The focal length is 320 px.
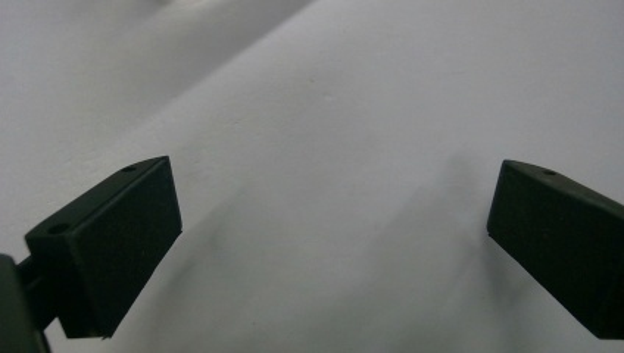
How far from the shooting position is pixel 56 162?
12.5 cm

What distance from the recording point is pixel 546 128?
11.8 cm

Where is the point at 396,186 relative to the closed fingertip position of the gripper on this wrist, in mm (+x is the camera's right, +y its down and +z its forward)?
(20, 1, 1)

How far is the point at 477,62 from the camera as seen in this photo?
0.130 meters

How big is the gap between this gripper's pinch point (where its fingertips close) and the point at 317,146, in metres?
0.018

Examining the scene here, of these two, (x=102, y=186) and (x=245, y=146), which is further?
(x=245, y=146)

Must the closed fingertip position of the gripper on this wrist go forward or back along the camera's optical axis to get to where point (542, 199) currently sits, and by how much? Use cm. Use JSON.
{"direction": "back", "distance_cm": 3.9}

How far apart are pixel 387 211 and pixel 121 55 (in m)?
0.134

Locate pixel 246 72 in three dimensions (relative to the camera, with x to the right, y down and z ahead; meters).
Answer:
(-0.028, -0.044, 0.135)

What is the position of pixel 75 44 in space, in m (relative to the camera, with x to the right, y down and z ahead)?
(-0.110, -0.061, 0.147)

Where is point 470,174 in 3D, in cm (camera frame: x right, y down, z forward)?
(5.6, -0.1, 11.3)

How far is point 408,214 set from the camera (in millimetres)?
109

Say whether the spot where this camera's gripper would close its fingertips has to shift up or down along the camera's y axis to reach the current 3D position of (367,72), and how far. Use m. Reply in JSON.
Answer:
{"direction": "up", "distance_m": 0.045}

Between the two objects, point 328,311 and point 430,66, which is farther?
point 430,66

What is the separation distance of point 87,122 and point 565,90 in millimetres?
192

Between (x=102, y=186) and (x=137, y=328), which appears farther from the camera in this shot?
(x=137, y=328)

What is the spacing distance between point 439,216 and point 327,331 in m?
0.052

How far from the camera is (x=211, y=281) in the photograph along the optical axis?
105 mm

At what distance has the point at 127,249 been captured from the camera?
0.223 ft

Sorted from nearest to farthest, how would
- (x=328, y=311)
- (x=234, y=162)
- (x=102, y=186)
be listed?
1. (x=102, y=186)
2. (x=328, y=311)
3. (x=234, y=162)

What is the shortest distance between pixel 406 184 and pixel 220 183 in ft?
0.221

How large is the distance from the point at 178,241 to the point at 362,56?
102 mm

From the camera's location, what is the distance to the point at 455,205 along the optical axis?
0.109 m

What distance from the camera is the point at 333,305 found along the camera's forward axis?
0.328 feet

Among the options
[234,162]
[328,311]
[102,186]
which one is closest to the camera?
[102,186]

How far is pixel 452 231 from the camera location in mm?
106

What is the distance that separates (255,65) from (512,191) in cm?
10.6
